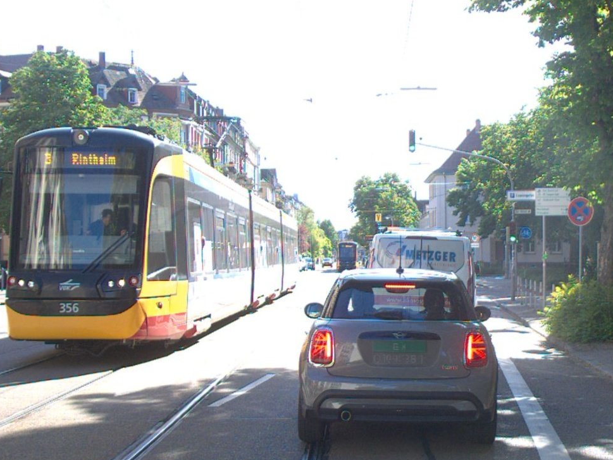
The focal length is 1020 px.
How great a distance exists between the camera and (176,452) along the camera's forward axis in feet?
27.4

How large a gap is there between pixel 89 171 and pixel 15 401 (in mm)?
5599

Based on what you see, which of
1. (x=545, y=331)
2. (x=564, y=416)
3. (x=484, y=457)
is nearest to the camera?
(x=484, y=457)

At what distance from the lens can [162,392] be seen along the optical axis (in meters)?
12.0

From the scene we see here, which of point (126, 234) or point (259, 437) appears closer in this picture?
point (259, 437)

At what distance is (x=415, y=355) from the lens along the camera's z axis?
8.27 meters

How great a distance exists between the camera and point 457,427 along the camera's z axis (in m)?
9.09

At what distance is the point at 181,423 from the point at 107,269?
249 inches

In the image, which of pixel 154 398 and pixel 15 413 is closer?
pixel 15 413

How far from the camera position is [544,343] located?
2011 centimetres

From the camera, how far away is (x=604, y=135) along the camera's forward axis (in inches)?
790

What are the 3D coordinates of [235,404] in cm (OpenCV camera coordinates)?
(-76, 177, 1103)

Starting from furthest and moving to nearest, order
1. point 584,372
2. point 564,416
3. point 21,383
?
point 584,372, point 21,383, point 564,416

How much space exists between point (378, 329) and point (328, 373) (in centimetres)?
54

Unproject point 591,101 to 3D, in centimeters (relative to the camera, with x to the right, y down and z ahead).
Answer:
(564, -244, 1988)

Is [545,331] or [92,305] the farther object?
[545,331]

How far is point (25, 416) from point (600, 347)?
11717mm

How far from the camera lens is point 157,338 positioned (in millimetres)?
16699

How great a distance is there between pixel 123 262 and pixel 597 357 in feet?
26.4

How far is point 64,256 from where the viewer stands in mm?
15926

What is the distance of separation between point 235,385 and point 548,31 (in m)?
9.50

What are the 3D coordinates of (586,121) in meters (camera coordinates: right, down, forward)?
(5.59, -2.08, 20.09)

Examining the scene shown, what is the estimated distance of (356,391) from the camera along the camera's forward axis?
8.17 m
